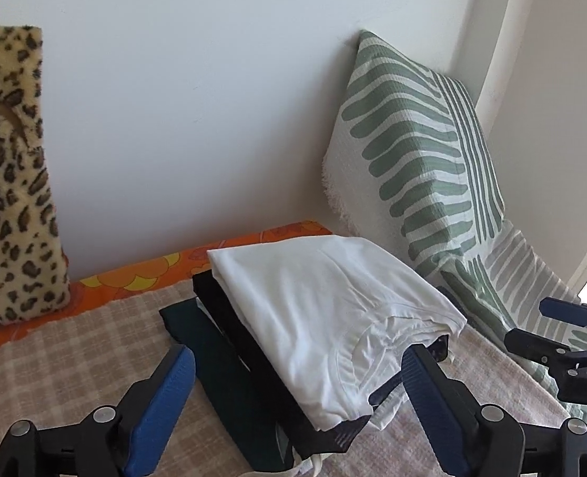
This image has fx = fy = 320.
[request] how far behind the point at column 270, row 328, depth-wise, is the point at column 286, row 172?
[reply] 0.396 m
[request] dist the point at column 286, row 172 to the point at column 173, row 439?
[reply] 0.537 m
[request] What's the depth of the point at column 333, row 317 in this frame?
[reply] 0.301 m
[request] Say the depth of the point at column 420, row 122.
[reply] 0.595 m
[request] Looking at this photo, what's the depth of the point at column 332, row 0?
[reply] 0.490 m
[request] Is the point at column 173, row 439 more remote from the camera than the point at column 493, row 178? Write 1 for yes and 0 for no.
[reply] 0
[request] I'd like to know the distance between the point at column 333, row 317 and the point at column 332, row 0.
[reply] 0.565 m
